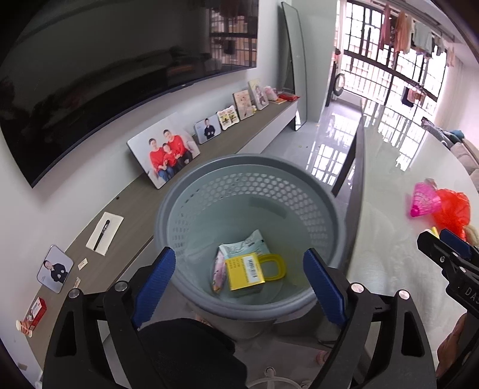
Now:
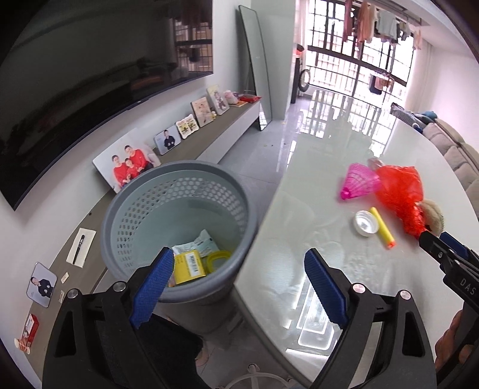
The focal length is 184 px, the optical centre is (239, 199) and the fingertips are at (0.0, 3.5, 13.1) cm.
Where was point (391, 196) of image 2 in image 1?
[446, 217]
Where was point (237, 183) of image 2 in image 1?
[319, 186]
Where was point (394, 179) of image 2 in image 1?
[449, 203]
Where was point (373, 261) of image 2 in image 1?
[433, 275]
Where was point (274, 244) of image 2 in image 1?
[369, 256]
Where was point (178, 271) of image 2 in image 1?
[234, 276]
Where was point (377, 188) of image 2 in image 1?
[437, 209]
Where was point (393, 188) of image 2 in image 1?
[448, 211]
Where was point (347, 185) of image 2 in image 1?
[416, 203]
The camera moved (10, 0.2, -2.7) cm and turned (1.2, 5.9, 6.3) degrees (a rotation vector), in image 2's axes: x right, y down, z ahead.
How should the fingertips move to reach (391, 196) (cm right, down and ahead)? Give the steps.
In image 1: (446, 217)
Lens distortion: too large to triangulate
Depth ≈ 22.3 cm
Right of the camera ≈ 24.6 cm
Down from the camera ≈ -0.6 cm
Offset = (right, down, depth) - fingertips = (24.6, -0.6, 22.3) - (0.0, 3.5, 13.1) = (24.6, -4.1, 9.2) cm
If I closed now, would that point be between the fingertips? no
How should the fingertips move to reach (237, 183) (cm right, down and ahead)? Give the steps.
In image 1: (319, 186)
Lens distortion: too large to triangulate
Depth ≈ 30.7 cm
Right of the camera = (x - centre x) · depth / focal length = (237 - 239) · 30.7 / 184 = -0.3 cm
Down from the camera = (y - centre y) · depth / focal length = (183 - 199) · 30.7 / 184 = -2.7 cm
Offset = (right, down, depth) - fingertips = (-0.3, -2.7, 30.7) - (0.0, 3.5, 13.1) = (-0.3, -6.2, 17.6) cm
If I closed now, would that point be between the fingertips? no
